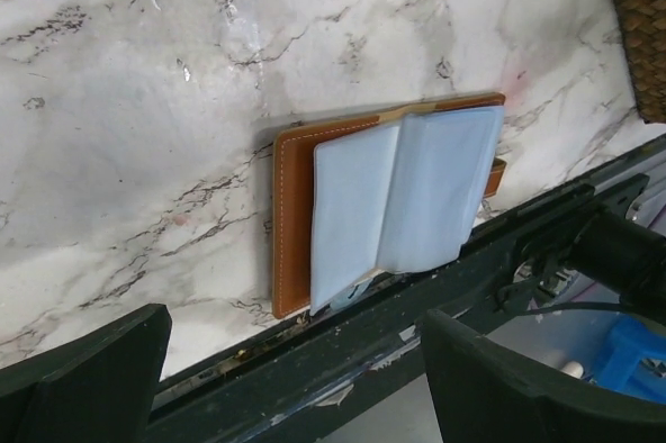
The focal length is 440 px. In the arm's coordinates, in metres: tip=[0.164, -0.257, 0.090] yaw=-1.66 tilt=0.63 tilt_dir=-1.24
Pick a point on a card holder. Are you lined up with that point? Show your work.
Card holder: at (390, 198)
Where the gripper would land if lowered straight down: (203, 226)
Gap right in the picture: about 0.103 m
Gap up in the picture: about -0.012 m, ignoring height (the point only appears above the landing spot because of the viewpoint)
Picture right, in the arm's axes = (cos(yaw), sin(yaw)) = (cos(-1.66), sin(-1.66)) = (-0.089, -0.996)
Picture up, in the arm's axes = (-sin(yaw), cos(yaw)) = (0.996, -0.089)
Move = gap right * picture right + gap up * picture up = 0.103 * (-0.089, -0.996) + (-0.012) * (0.996, -0.089) = (-0.021, -0.102) m
New position = tip + move = (0.164, -0.257) + (-0.021, -0.102) = (0.143, -0.359) m
Length of the move = sqrt((-0.021)^2 + (-0.102)^2) = 0.104 m
Lined up (within 0.02 m)? 0.104 >= 0.02, so no
